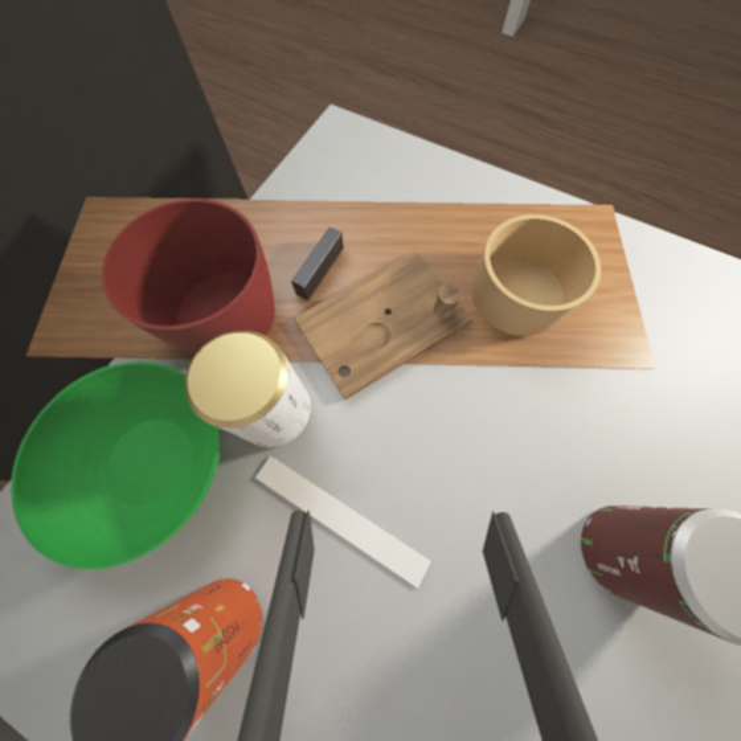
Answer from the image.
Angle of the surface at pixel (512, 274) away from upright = 90 degrees
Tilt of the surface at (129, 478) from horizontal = 0 degrees
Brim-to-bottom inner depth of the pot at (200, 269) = 9 cm
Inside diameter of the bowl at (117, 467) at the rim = 16 cm
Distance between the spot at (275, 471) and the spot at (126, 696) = 17 cm
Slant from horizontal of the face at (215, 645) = 90 degrees
